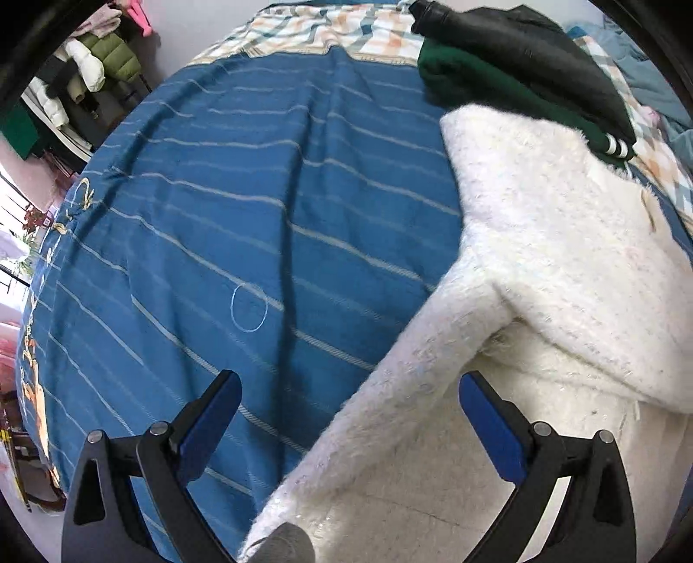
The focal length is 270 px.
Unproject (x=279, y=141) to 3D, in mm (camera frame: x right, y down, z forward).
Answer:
(-71, -149, 235)

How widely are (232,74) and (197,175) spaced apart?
272 mm

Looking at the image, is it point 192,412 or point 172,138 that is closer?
point 192,412

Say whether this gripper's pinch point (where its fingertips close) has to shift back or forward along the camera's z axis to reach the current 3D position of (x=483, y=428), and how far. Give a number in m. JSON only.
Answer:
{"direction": "back", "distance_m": 0.050}

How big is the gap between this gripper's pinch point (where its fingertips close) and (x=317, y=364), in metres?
0.046

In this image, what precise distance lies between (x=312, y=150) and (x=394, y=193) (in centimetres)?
9.7

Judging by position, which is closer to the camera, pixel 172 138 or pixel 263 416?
pixel 263 416

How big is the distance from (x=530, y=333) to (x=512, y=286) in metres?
0.037

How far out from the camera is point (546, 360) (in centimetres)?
13.3

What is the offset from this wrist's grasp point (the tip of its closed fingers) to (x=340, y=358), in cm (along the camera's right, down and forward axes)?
(-0.6, 1.0, 3.9)

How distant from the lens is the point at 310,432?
0.501ft

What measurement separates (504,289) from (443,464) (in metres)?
0.113

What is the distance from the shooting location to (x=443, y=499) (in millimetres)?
123

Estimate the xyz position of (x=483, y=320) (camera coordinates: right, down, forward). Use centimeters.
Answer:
(7.4, 1.7, 13.3)

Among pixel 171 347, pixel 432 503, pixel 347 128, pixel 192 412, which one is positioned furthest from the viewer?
pixel 347 128

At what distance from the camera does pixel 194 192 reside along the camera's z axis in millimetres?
226

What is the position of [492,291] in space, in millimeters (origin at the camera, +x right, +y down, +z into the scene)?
(81, 1, 137)

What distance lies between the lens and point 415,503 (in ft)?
0.403

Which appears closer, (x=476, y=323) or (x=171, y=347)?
(x=476, y=323)

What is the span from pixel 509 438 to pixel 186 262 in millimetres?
248

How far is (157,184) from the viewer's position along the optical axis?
0.787ft

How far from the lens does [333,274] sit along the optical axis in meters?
0.192

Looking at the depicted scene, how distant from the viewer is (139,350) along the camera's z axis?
0.178 meters

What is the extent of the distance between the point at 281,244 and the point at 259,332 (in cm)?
6.7

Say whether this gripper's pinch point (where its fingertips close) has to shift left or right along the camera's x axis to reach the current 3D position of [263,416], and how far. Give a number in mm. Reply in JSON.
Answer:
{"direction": "left", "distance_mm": 55}

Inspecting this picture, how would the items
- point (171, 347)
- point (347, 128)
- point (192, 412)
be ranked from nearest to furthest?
point (192, 412)
point (171, 347)
point (347, 128)

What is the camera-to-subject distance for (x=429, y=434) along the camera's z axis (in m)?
0.141
